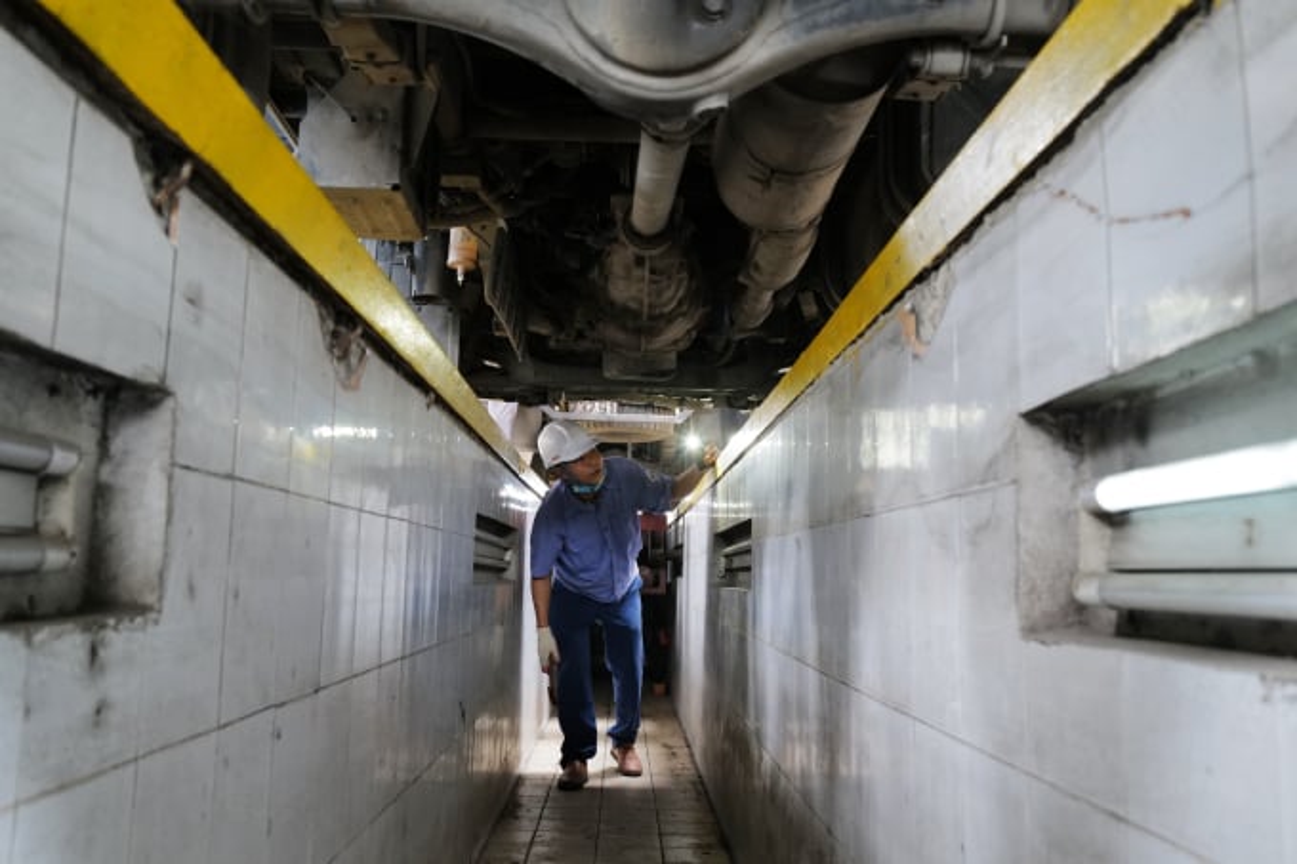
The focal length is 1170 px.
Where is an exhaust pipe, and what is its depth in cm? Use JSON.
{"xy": [782, 180], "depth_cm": 331.0}
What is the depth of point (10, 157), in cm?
203.2
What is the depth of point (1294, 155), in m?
1.95
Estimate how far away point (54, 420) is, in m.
2.18
